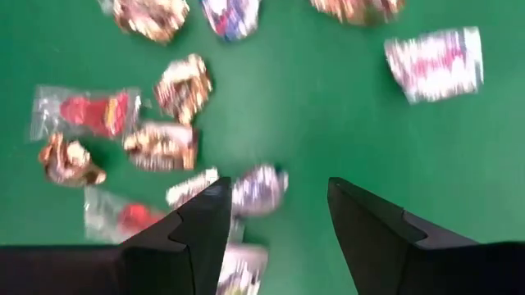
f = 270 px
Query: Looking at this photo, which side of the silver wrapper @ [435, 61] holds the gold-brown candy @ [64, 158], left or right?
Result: Left
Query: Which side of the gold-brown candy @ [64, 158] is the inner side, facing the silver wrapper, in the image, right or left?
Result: Right
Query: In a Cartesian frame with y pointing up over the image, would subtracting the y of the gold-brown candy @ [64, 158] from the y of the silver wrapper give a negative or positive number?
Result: Positive
